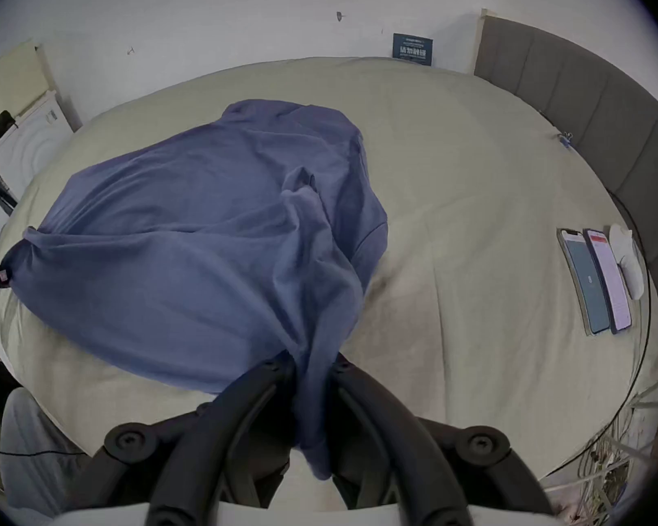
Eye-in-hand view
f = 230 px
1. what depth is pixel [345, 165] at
~22.2 centimetres.
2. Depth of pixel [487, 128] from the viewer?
~30.6 centimetres.
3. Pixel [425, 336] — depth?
~15.4 centimetres.
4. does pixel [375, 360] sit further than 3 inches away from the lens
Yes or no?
Yes.
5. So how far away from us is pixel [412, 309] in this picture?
~16.4 centimetres.
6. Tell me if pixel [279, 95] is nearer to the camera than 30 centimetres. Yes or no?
No.
